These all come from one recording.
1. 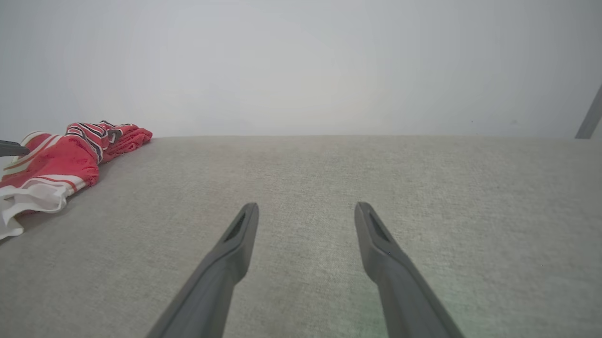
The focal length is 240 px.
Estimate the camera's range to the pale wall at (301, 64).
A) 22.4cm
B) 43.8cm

B

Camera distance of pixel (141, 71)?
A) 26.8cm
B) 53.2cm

B

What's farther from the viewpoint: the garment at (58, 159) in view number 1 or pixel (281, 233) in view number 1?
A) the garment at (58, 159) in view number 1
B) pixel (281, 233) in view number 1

A

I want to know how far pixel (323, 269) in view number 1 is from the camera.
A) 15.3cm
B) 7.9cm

A

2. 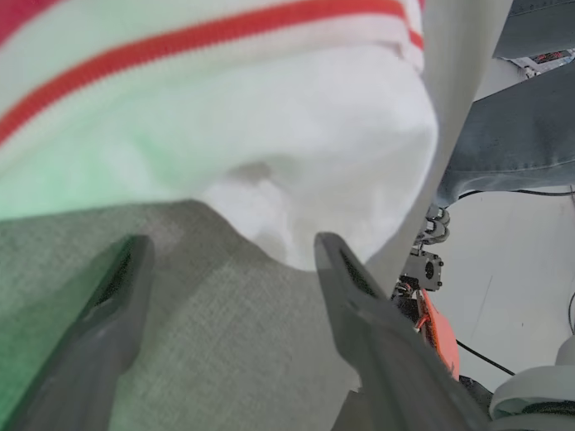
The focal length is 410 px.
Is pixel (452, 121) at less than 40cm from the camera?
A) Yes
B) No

A

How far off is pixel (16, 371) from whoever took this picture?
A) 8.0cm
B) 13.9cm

A

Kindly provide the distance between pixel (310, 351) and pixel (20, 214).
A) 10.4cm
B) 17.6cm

A

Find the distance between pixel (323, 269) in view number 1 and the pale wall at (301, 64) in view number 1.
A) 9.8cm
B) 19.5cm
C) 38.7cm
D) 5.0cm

C

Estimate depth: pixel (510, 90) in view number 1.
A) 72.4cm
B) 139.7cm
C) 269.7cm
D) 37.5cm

D

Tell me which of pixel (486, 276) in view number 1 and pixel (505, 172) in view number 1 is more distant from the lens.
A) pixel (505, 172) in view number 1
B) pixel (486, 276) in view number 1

A

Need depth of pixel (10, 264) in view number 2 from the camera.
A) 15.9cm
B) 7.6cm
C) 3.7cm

B

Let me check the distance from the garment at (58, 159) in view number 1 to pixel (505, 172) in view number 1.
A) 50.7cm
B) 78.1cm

A

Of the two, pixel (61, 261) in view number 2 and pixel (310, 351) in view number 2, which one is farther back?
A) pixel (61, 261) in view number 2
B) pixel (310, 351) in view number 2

B

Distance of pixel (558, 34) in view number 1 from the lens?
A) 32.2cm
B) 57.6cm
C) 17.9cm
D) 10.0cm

A

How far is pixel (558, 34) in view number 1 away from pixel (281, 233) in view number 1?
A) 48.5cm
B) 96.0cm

A

